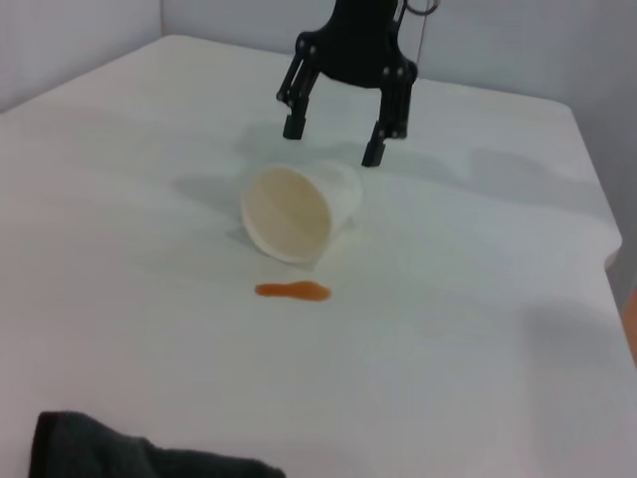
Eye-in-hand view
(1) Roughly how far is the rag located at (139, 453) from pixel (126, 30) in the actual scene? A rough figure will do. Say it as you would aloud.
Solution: Six hundred sixty-three millimetres
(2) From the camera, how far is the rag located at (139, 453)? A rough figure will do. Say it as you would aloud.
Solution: Two hundred sixty-eight millimetres
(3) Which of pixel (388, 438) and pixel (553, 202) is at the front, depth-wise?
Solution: Pixel (388, 438)
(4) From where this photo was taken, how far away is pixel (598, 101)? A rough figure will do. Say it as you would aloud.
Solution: Eight hundred twenty-two millimetres
